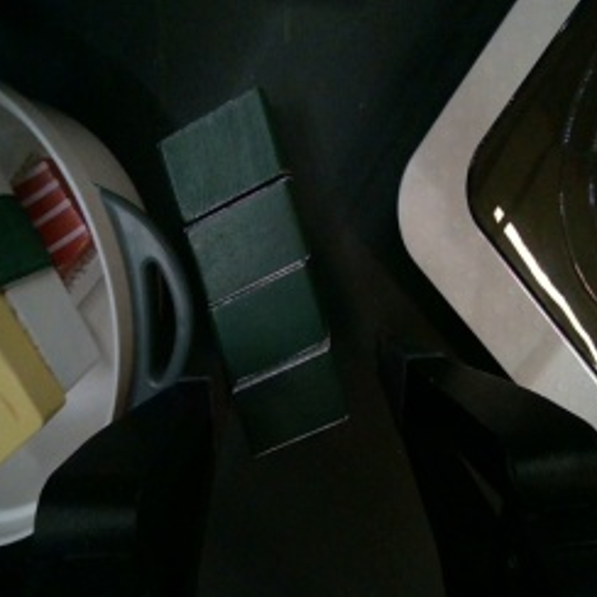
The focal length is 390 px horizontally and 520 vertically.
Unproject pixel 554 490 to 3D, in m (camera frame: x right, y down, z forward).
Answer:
(0.048, 0.027, 0.072)

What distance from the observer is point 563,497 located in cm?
7.2

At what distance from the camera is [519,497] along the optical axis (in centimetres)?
7.2

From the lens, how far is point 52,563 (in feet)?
0.223

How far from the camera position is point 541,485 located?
0.072 metres

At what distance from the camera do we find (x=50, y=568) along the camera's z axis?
0.222 feet

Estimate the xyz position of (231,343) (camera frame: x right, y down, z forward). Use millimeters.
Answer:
(-22, 11, 127)

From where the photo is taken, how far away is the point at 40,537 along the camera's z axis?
0.223 feet

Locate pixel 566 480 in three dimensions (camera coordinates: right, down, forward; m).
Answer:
(0.051, 0.026, 0.072)

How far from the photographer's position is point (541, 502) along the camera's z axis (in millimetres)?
72

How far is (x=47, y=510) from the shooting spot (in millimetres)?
69

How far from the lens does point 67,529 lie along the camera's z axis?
0.224 feet
